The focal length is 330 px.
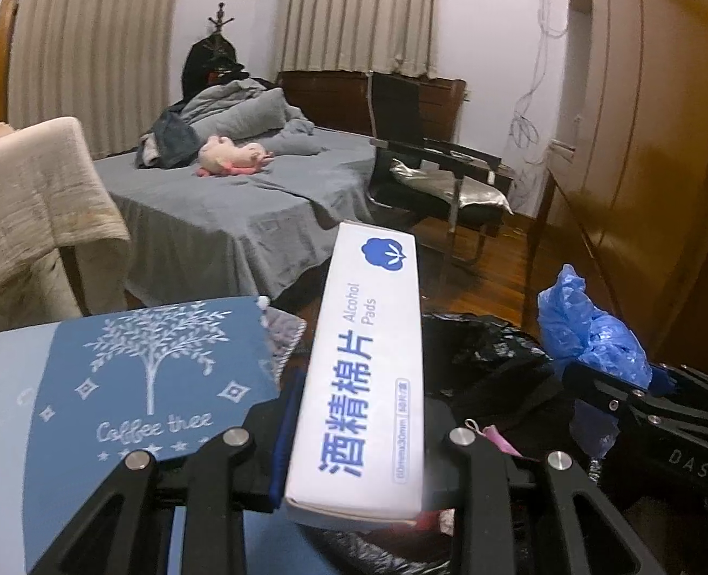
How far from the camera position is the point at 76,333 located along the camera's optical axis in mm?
341

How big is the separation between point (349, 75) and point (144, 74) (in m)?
1.756

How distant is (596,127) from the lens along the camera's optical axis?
72.8 cm

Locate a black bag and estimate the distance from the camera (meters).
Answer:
(487, 352), 0.396 meters

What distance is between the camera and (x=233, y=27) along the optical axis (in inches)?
91.75

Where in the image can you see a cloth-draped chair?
(7, 212)

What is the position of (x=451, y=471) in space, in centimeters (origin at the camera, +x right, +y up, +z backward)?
(2.4, -4.4, -6.8)

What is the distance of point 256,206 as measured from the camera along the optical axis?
0.927m

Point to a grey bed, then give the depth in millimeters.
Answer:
(239,201), 926 millimeters

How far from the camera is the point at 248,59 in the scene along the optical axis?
2679 mm

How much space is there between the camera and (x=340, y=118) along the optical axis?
2606 millimetres

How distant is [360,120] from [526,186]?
1437mm

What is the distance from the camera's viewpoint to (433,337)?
0.427m

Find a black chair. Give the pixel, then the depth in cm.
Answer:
(397,108), 132.0 cm

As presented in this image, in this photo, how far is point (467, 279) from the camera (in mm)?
1624

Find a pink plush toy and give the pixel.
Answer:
(233, 155)

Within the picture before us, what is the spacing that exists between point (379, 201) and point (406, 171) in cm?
18.8

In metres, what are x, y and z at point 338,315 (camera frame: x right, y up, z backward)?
(-0.004, -0.008, -0.096)

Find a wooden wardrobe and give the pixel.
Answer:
(671, 158)

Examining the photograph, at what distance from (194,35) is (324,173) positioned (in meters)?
2.428

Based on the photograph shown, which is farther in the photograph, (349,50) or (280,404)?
(349,50)

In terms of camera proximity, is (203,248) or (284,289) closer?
(203,248)
